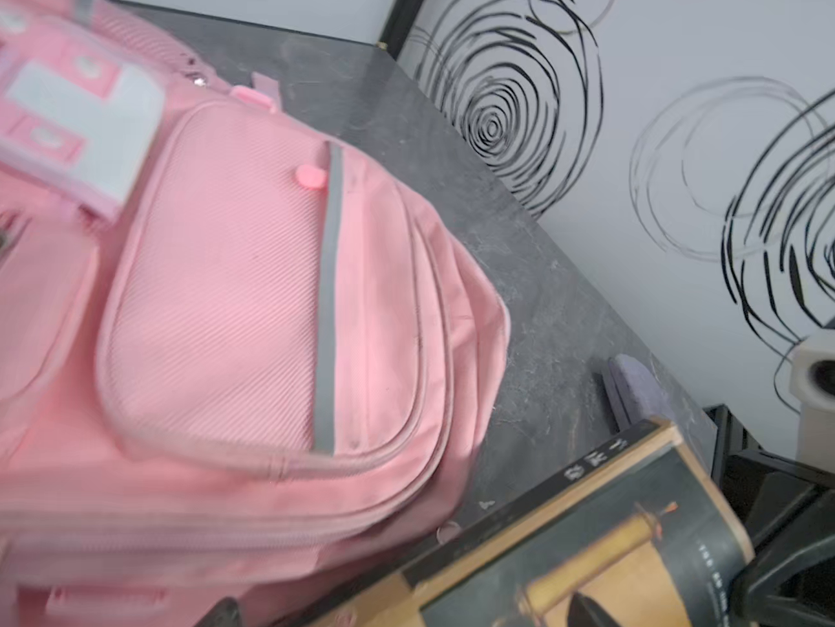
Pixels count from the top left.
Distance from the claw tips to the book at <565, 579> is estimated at 9 cm.
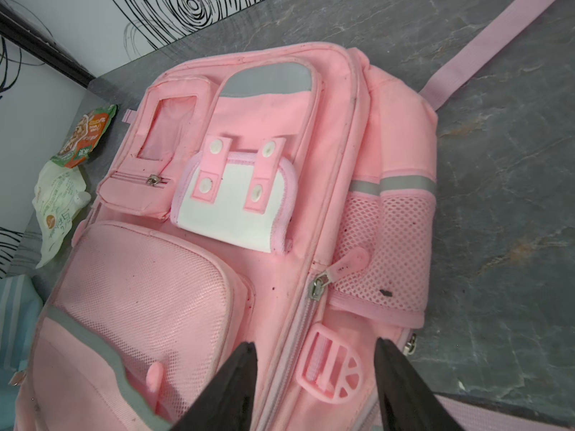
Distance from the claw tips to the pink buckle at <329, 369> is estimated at 6 cm.
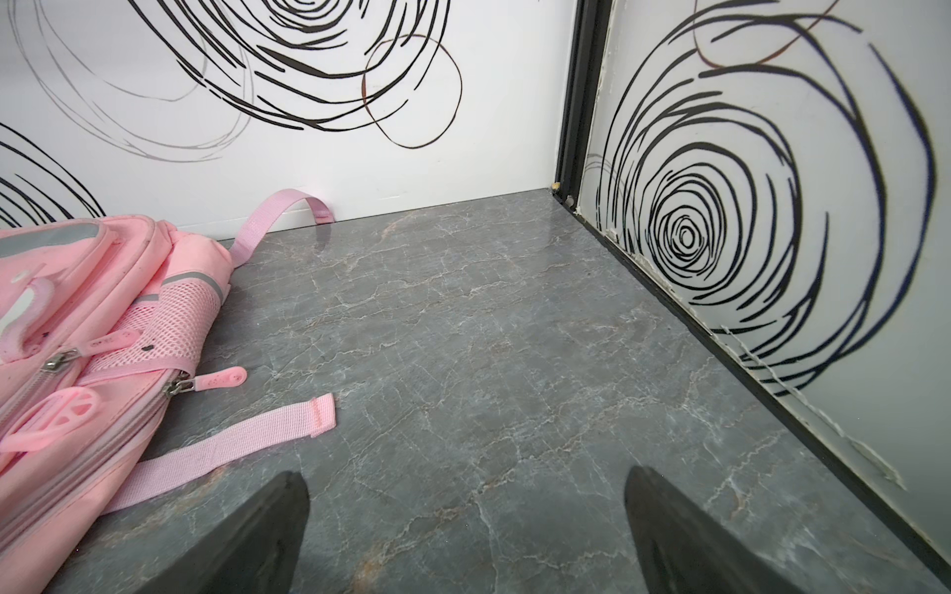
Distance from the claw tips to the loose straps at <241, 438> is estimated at 19 cm.
